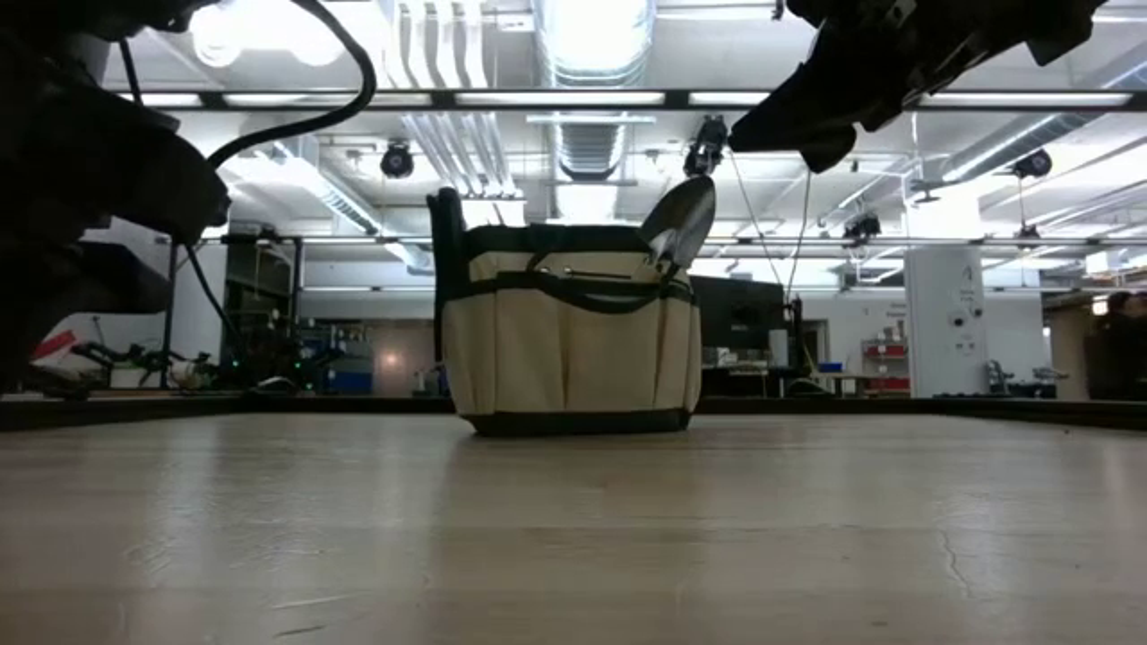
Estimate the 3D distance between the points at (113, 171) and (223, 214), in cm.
5.6
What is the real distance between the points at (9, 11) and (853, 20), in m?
0.419
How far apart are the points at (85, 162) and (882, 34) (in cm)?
37.4
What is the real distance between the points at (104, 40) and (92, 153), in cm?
9.3
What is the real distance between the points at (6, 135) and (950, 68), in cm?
46.0
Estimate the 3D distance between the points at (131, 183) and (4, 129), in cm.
4.6
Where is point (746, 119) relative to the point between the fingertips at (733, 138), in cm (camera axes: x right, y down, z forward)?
0.4, -0.8, -1.2
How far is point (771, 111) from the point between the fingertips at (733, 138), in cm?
2.7
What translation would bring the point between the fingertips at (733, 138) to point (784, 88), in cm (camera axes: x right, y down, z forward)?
2.4, -2.4, -1.9
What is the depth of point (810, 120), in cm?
34.2
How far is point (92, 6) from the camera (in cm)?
22.9
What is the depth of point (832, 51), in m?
0.336
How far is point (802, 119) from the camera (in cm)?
34.4
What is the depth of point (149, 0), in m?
0.234
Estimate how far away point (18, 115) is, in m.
0.216
